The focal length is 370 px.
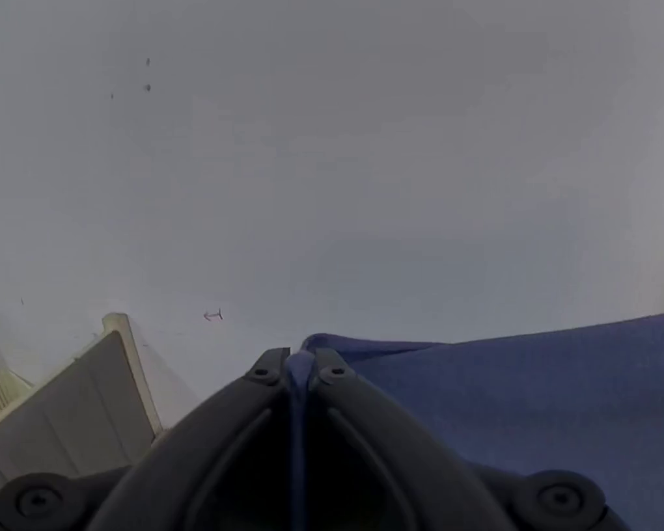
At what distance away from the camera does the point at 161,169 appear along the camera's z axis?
731 mm

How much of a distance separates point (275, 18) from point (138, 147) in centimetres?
41.2

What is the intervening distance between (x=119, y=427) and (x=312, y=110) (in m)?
0.880

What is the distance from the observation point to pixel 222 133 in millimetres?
693

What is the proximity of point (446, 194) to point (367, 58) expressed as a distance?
0.304m

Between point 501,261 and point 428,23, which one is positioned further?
point 501,261

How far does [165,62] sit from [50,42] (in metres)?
0.388

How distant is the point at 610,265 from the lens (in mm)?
721

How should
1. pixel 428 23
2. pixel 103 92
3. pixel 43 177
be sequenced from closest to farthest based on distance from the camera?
pixel 428 23 → pixel 103 92 → pixel 43 177

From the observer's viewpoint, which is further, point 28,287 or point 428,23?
point 28,287

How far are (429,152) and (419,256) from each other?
0.686 feet

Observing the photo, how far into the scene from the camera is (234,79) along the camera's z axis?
0.652m

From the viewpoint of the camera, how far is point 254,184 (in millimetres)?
726

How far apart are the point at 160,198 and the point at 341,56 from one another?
1.622ft

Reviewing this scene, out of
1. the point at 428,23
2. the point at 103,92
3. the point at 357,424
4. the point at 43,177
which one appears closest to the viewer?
the point at 357,424

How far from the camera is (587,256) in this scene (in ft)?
2.357

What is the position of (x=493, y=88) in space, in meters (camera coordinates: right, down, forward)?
(0.319, -0.324, 0.614)

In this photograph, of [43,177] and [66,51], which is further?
[43,177]

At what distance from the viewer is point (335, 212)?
732 mm

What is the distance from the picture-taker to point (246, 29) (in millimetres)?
612

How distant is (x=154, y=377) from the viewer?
3.099 feet

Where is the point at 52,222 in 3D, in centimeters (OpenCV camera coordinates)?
(-75.3, -8.6, 80.9)

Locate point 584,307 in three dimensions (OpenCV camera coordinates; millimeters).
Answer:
(601, 123, 761)
